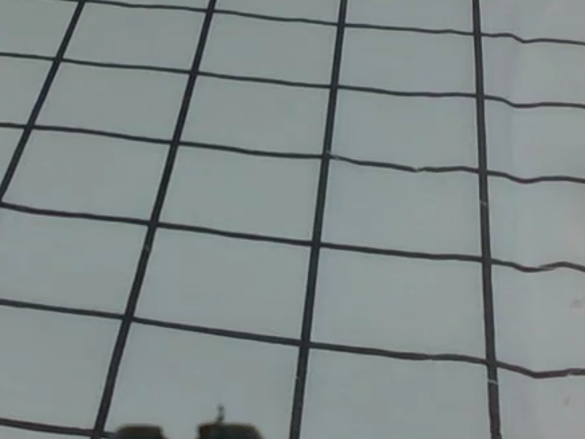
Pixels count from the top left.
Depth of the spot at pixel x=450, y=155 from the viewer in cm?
38.0 centimeters
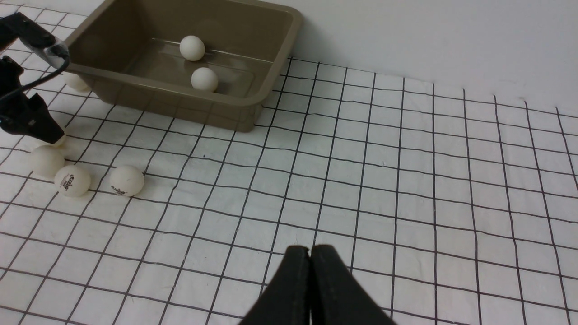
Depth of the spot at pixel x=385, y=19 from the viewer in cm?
61.1 centimeters
